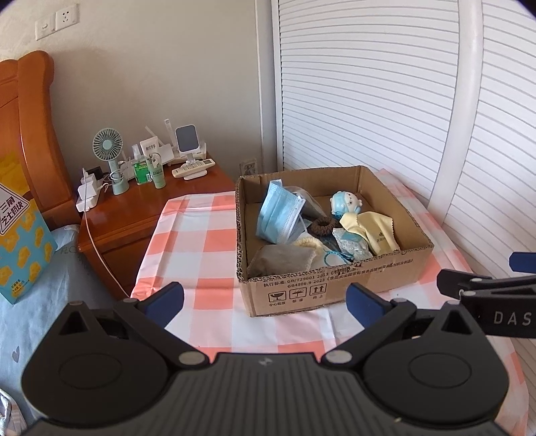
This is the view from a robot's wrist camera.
Input: Suppose the picture is spun 180°: on which side of the blue face mask at (x=281, y=206) does the wooden nightstand at (x=121, y=221) land, right or left?
[A] left [B] right
Output: [B]
Input: Would light from a torch held at the blue face mask at (x=281, y=206) have to travel left or right across the picture to reach the wooden nightstand at (x=121, y=221)?
[A] right [B] left
Output: [B]
Input: For which would a laser rangefinder at the camera measure a shorter light flight time: the wooden nightstand at (x=121, y=221) or the blue face mask at (x=281, y=206)?
[A] the blue face mask [B] the wooden nightstand
Output: [A]
